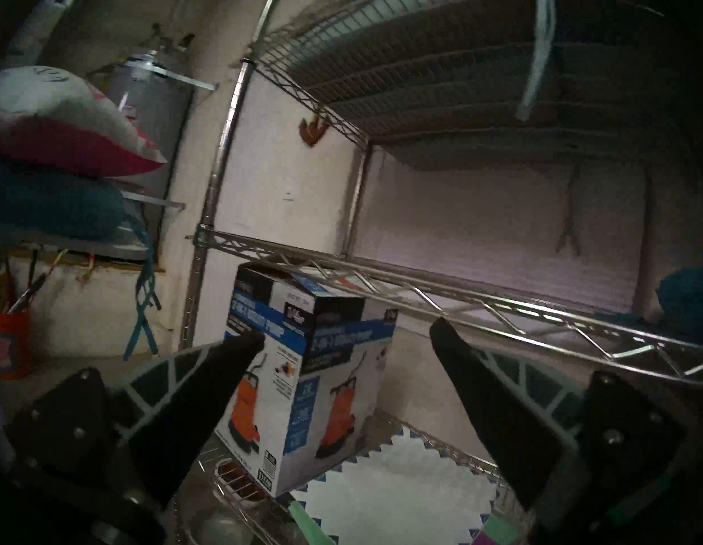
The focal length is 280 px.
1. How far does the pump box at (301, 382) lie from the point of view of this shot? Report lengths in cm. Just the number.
36.3
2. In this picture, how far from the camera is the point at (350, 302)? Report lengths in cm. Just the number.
40.8
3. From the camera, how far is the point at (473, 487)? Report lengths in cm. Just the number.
41.5
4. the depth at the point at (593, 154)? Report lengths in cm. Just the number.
57.7
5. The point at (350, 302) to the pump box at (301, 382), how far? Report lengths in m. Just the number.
0.131
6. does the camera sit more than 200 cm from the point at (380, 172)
No
